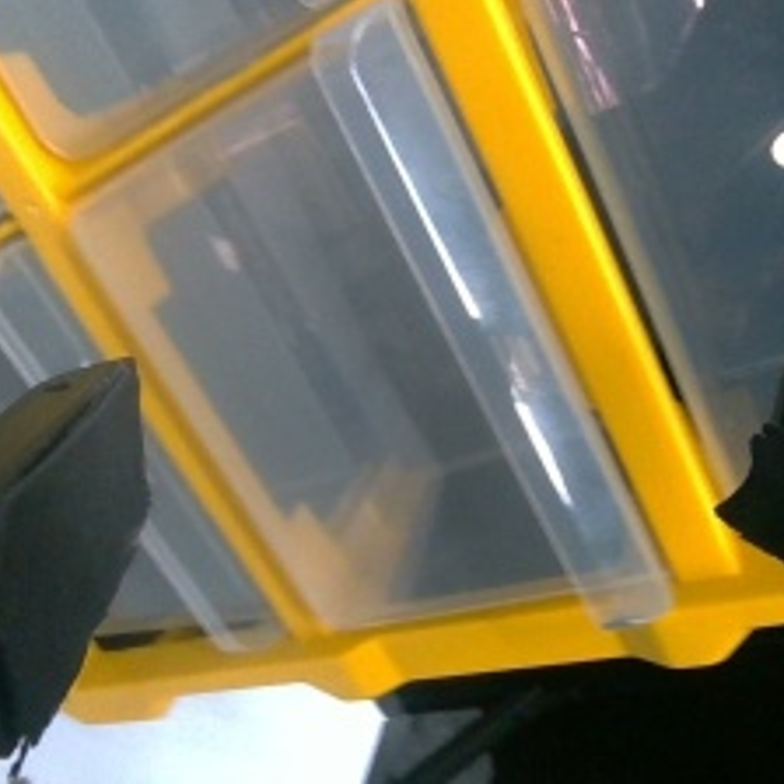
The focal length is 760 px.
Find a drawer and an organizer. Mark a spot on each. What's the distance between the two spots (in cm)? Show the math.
Drawer: at (295, 246), depth ≈ 14.4 cm
Organizer: at (113, 22), depth ≈ 13.8 cm
Gap in the image plane ≈ 5.1 cm
Depth gap = 14.4 − 13.8 = 0.6 cm
Total distance = √(gap in the image plane² + depth gap²) = √(5.1² + 0.6²) = 5.1 cm
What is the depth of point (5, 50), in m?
0.148
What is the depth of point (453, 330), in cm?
12.6
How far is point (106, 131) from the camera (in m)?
0.148
